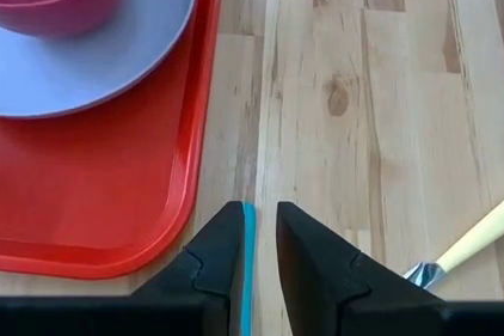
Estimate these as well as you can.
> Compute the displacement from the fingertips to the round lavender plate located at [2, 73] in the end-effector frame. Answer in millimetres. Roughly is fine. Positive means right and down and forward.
(-199, -11, 226)
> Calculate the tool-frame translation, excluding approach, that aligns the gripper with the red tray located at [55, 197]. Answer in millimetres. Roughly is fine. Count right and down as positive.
(-141, 73)
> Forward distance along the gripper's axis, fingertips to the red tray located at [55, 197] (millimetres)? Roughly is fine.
164
